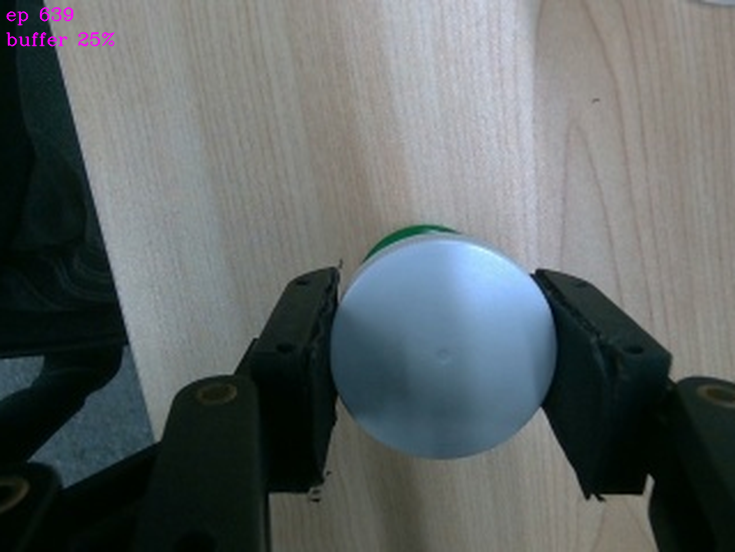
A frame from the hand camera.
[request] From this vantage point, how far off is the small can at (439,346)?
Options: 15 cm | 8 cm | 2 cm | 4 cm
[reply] 8 cm
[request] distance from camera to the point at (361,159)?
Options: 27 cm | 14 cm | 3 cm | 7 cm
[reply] 14 cm
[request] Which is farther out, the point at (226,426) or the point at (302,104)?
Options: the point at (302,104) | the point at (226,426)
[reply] the point at (302,104)
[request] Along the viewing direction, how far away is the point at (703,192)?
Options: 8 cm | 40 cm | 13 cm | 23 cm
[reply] 13 cm
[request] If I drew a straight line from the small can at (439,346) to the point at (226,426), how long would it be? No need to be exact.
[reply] 3 cm
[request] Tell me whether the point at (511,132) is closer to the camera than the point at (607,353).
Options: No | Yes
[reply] No
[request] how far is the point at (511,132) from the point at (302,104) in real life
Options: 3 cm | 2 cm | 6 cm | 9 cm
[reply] 6 cm
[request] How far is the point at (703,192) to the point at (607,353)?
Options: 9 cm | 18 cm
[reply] 9 cm
